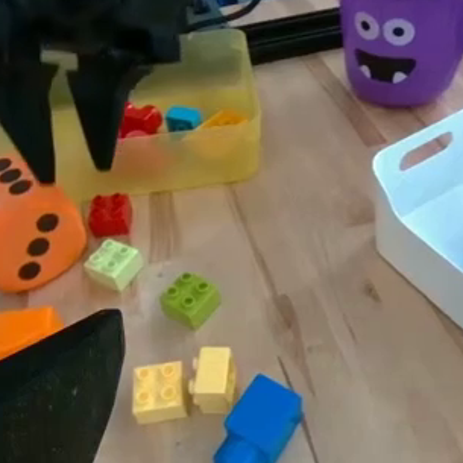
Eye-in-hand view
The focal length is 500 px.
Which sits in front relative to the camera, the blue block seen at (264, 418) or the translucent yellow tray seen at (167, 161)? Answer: The blue block is the nearer one.
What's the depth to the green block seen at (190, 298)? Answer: The camera is 0.359 m from the green block seen at (190, 298).
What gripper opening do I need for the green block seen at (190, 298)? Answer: 0.036 m, roughly.
